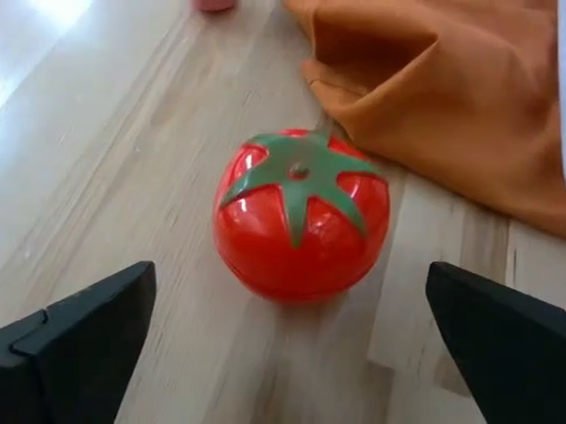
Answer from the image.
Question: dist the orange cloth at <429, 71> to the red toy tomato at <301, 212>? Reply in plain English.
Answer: The direct distance between the orange cloth at <429, 71> and the red toy tomato at <301, 212> works out to 3.2 in.

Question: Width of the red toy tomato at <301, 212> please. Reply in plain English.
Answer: The real width of the red toy tomato at <301, 212> is roughly 1.9 in.

